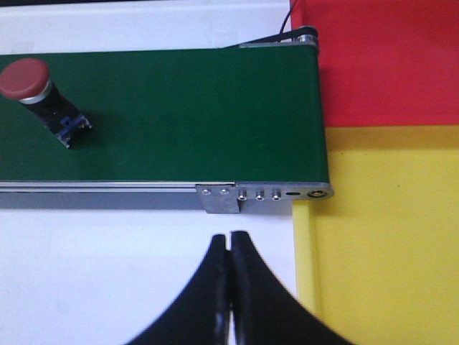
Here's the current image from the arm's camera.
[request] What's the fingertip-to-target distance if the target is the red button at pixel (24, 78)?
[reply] roughly 23.0cm
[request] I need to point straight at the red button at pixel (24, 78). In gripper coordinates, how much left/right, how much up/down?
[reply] 15.3cm left and 3.8cm up
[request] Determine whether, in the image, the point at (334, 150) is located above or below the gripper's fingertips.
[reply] above
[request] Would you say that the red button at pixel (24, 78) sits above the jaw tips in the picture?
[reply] yes
